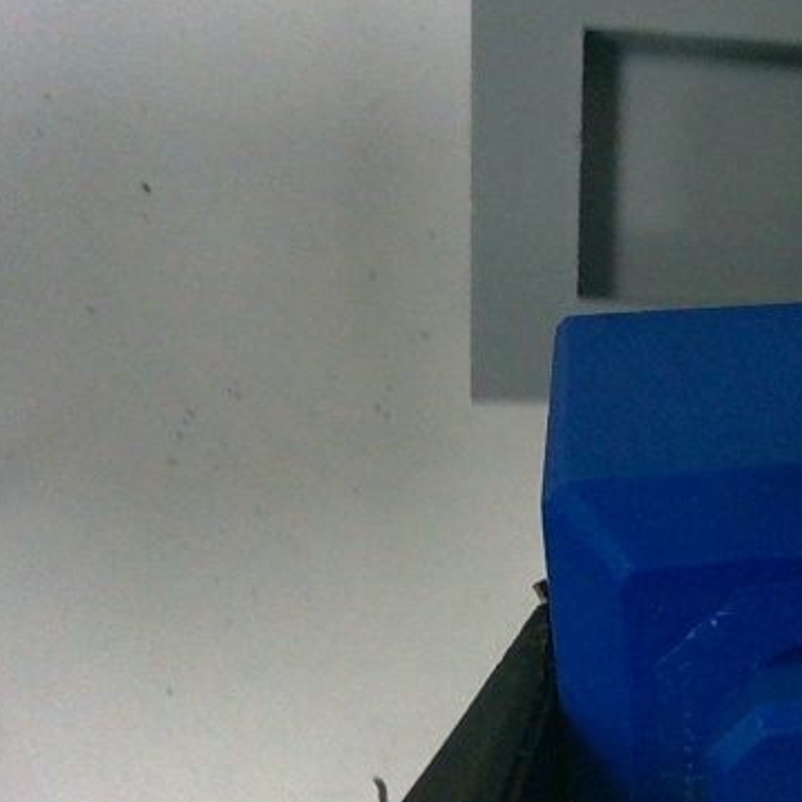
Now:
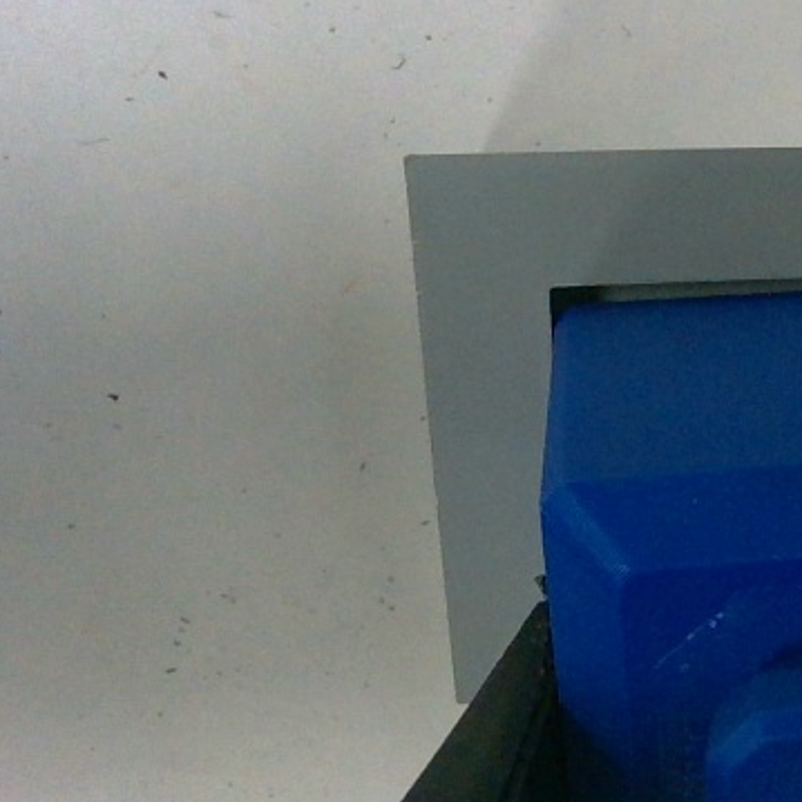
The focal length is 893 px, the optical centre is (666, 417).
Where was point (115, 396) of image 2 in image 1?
[147, 187]
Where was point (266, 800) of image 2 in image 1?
[251, 600]
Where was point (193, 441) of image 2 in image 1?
[216, 236]
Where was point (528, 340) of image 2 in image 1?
[561, 73]
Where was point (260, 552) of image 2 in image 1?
[268, 350]
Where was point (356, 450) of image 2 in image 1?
[368, 258]
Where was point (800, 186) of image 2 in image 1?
out of view
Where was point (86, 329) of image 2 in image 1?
[126, 121]
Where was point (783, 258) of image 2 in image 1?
[779, 22]
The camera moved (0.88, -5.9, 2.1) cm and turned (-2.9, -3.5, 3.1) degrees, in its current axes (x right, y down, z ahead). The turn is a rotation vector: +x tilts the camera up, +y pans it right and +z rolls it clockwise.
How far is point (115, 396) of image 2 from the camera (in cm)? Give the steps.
Same point in image 1: (147, 187)
Lens distortion: small
Without the rotation = (147, 187) rotated by (2.9, 3.5, -3.1) degrees = (199, 173)
Parallax in y = 173 - 396 = -223 px
Pixels from centre = 173 - 417 = -244 px
Depth = (focal length * move down - pixels from centre * move ahead) / parallax = (893 * (-5.9) - (-244) * 2.1) / (-223) = (-5268.7 - (-512.4)) / (-223) = -4756.3 / (-223) = 21.3 cm
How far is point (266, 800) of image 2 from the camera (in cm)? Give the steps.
Same point in image 1: (251, 600)
Lens distortion: small
Without the rotation = (251, 600) rotated by (2.9, 3.5, -3.1) degrees = (328, 569)
Parallax in y = 569 - 800 = -231 px
Pixels from centre = 569 - 417 = 152 px
Depth = (focal length * move down - pixels from centre * move ahead) / parallax = (893 * (-5.9) - 152 * 2.1) / (-231) = (-5268.7 - 319.2) / (-231) = -5587.9 / (-231) = 24.2 cm
